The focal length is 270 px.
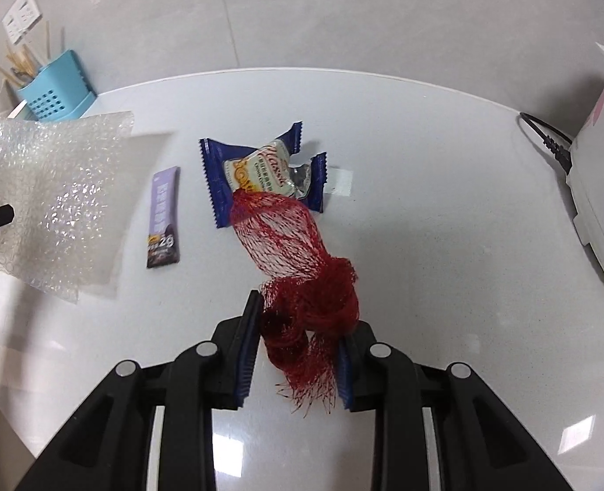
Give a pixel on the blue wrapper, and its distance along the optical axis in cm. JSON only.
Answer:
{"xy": [262, 171], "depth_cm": 17.5}

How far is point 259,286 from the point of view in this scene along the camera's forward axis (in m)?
0.177

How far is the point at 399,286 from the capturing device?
17.1 cm

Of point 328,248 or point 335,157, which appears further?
point 335,157

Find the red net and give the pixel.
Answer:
(302, 281)

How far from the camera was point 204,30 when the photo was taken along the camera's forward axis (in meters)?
0.260

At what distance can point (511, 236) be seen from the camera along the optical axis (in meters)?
0.179

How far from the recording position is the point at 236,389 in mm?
65

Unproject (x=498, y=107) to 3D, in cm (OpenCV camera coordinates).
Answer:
(27.3, -18.6, 26.2)

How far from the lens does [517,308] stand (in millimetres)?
153

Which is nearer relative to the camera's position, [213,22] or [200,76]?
[213,22]

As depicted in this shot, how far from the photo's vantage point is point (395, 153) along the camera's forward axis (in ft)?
0.736

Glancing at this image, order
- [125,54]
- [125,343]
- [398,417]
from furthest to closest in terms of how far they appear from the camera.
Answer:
1. [125,54]
2. [125,343]
3. [398,417]

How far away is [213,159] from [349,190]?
10.7 cm

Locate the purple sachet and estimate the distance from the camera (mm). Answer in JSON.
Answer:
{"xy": [164, 219], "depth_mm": 199}

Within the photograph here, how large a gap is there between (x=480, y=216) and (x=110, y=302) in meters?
0.313

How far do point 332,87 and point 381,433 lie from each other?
32.5 cm

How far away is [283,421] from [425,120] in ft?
0.978

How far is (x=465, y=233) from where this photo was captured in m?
0.184

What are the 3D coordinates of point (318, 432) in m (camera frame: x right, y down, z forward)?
(0.011, 0.111, 0.132)
